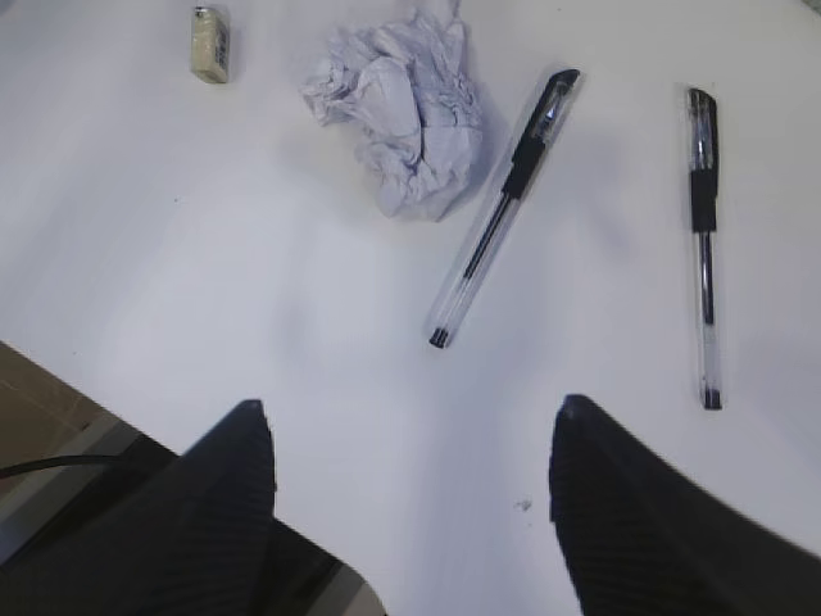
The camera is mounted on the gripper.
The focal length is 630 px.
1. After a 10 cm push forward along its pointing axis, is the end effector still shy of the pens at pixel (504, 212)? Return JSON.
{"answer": true}
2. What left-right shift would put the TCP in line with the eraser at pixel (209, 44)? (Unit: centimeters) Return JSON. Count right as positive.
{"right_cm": -9.4}
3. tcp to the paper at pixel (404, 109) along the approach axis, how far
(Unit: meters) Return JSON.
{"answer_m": 0.189}
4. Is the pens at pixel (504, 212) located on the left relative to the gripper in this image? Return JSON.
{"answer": false}
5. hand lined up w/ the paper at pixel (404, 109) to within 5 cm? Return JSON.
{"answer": true}
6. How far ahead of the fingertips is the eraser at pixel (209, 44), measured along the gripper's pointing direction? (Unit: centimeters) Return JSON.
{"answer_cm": 24.0}
